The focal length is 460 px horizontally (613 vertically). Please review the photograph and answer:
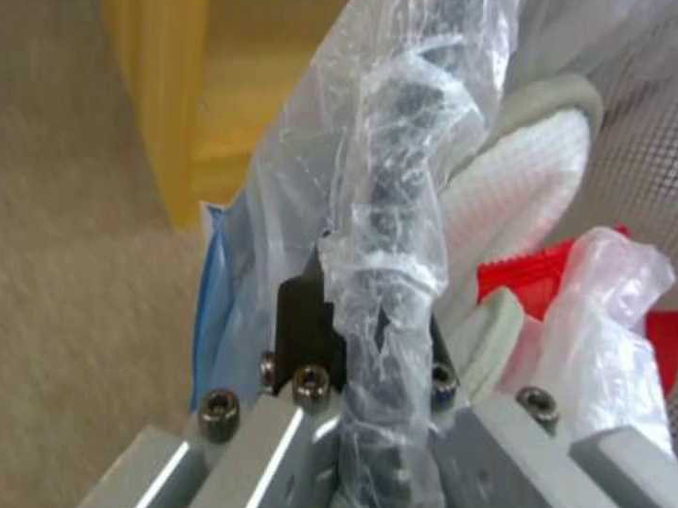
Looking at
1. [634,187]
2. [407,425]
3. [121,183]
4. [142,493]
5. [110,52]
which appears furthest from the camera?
[110,52]

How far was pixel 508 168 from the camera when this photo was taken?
175 mm

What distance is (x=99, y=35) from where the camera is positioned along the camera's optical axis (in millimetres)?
716

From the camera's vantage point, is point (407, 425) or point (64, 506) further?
point (64, 506)

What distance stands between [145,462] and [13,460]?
0.410 metres

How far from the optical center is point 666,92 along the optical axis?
0.205 metres

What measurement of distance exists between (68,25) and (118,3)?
124 millimetres

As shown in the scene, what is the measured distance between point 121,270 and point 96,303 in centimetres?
4.4

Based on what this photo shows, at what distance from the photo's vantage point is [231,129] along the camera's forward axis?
1.832ft

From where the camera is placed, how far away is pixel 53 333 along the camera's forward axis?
0.447 m

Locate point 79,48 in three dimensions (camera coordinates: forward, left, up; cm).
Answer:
(68.4, 40.1, 23.8)

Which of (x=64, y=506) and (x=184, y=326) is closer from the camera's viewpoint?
(x=64, y=506)

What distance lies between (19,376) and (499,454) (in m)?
0.478

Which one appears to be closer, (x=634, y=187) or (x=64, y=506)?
(x=634, y=187)

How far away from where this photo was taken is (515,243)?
186mm

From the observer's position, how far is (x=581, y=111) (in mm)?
191

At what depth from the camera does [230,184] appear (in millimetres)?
565

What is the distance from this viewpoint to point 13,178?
0.527m

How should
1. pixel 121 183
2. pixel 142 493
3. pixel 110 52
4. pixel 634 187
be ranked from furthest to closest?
pixel 110 52
pixel 121 183
pixel 634 187
pixel 142 493

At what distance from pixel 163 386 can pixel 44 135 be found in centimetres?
32.3

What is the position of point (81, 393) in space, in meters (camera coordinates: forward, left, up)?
(0.427, 0.252, -0.102)

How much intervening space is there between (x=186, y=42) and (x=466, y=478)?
45.3 cm

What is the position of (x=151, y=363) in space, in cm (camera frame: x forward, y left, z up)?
(46.8, 19.7, -8.7)
